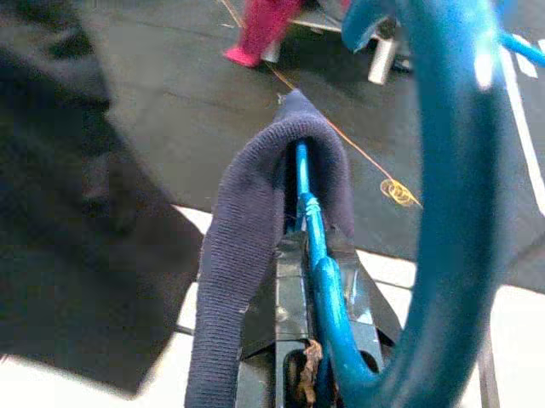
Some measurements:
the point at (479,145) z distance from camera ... 50 millimetres
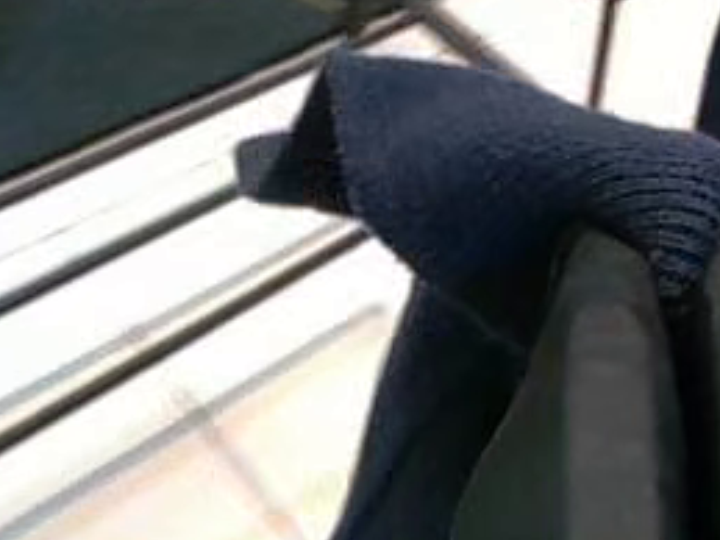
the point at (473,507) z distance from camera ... 71 millimetres
